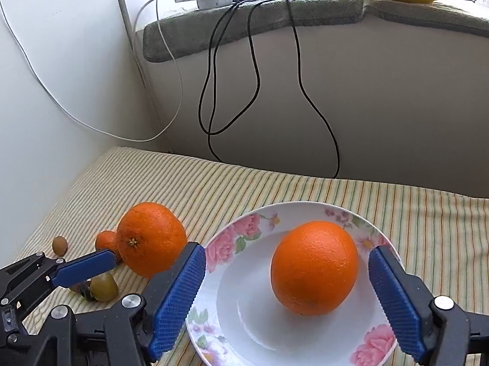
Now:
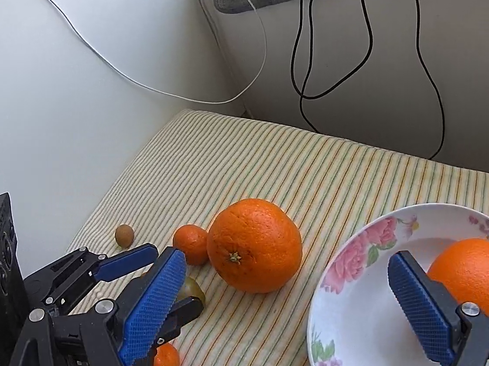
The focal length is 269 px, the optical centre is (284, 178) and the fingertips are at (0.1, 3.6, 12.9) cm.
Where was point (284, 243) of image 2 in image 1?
[168, 232]
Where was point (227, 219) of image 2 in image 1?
[129, 214]
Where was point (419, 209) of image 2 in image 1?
[279, 207]
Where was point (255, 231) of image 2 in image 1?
[146, 222]
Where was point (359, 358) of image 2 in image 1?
[232, 327]
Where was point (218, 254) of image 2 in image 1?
[122, 242]
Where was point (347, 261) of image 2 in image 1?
[218, 248]
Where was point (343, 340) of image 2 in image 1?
[218, 311]
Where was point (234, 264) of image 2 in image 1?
[132, 248]
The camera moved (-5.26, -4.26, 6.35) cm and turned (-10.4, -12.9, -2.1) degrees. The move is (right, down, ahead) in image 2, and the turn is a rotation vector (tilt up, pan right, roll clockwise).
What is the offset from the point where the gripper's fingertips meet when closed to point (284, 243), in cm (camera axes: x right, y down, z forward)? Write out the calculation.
In image 1: (168, 232)
Lens distortion: noticeable, but triangulation still works here
With the camera's turn undone = (168, 232) rotated by (10.4, 12.9, 2.1) degrees = (235, 178)
Disparity in y = 178 - 243 = -65 px
Pixels from centre = 178 - 178 = 0 px
Depth = (focal length * move down - pixels from centre * move ahead) / disparity = (269 * (-4.26) - 0 * 6.35) / (-65) = (-1145.94 - 0) / (-65) = -1145.94 / (-65) = 17.6 cm
Right of the camera = (x - centre x) * depth / focal length = (284 - 284) * 17.6 / 269 = 0.0 cm
Down from the camera = (y - centre y) * depth / focal length = (243 - 178) * 17.6 / 269 = 4.3 cm
Offset = (right, down, depth) - fingertips = (0.0, 4.3, 17.6) - (0.1, 3.6, 12.9) = (-0.1, 0.7, 4.7) cm
If I closed now, would that point be between the fingertips? no
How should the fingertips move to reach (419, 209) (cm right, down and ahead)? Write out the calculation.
In image 1: (279, 207)
Lens distortion: too large to triangulate
Depth: about 19.0 cm
Right of the camera: about 10.5 cm
Down from the camera: about 2.4 cm
Offset = (right, down, depth) - fingertips = (10.5, 2.4, 19.0) - (0.1, 3.6, 12.9) = (10.4, -1.2, 6.1) cm
If I closed now, would that point be between the fingertips? no
